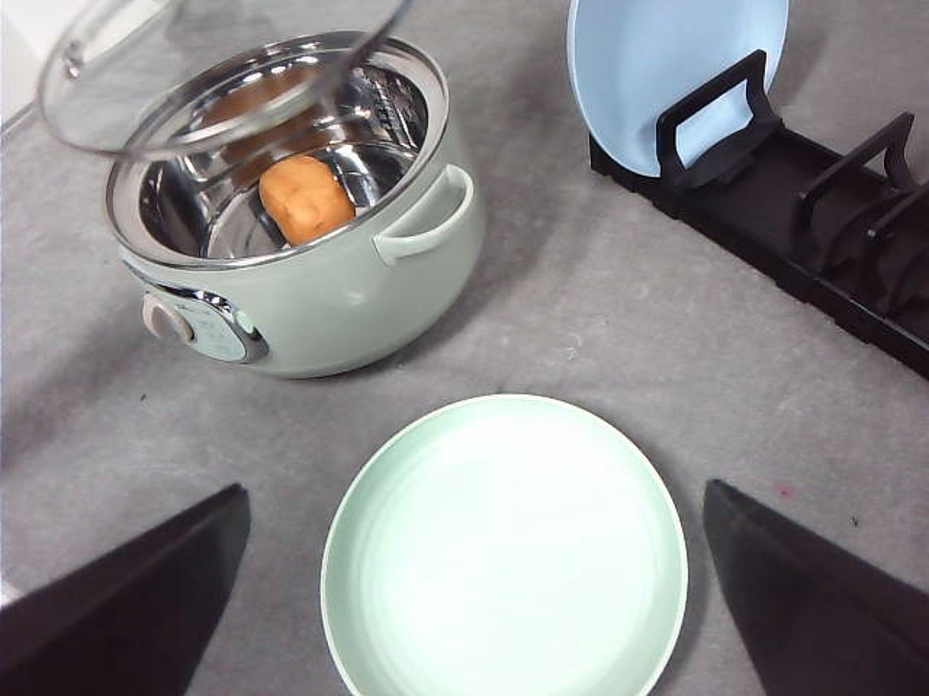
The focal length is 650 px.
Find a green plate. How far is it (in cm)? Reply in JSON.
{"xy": [505, 551], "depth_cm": 37.6}
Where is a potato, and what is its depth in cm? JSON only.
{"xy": [308, 199], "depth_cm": 45.5}
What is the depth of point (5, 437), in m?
0.510
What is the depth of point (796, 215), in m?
0.415
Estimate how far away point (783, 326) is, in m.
0.435
